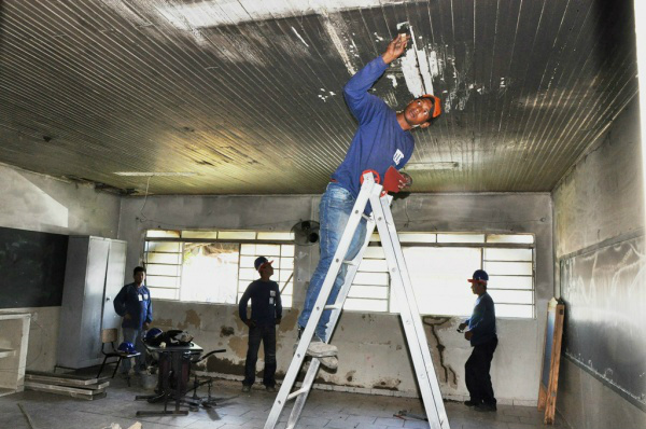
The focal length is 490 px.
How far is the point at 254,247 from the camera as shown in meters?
8.18

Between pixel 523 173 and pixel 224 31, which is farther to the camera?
pixel 523 173

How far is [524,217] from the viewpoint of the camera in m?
7.06

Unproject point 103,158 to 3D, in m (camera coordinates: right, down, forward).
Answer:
(-2.72, -0.69, 6.11)

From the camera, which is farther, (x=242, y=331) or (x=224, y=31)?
(x=242, y=331)

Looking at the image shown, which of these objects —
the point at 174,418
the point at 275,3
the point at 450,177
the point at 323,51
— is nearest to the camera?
the point at 275,3

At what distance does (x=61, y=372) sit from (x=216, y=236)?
307 cm

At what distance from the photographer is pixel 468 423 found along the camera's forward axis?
224 inches

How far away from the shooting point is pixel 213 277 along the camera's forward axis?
8.28 meters

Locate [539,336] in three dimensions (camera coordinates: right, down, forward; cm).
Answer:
(298, 168, 676)

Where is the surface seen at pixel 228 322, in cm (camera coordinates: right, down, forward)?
(-152, 174, 793)

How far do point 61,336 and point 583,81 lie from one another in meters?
7.65

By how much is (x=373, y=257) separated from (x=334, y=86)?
172 inches

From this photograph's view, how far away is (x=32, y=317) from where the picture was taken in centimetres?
717

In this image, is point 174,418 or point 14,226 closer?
point 174,418

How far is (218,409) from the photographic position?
5.86 m

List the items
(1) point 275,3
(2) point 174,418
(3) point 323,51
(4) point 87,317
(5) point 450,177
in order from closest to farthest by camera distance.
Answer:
1. (1) point 275,3
2. (3) point 323,51
3. (2) point 174,418
4. (5) point 450,177
5. (4) point 87,317

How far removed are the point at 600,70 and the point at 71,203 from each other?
7488 mm

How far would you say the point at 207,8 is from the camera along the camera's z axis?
8.66 ft

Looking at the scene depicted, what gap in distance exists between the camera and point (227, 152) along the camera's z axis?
5.61 metres

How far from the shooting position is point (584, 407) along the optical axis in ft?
15.5

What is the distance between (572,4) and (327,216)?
1616 millimetres

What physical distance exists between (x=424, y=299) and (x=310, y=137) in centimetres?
350
